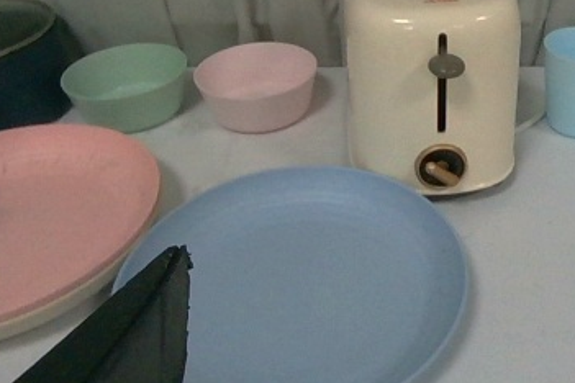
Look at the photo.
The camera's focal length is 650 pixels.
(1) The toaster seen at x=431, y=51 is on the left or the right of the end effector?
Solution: right
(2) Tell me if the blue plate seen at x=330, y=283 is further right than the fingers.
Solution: no
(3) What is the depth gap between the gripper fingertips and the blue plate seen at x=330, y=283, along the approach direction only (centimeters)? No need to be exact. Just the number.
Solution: 24
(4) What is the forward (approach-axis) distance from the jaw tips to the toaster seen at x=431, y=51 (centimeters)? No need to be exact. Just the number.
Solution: 33
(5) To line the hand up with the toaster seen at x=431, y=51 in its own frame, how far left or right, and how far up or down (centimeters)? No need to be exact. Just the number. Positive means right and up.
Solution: (3, -12)
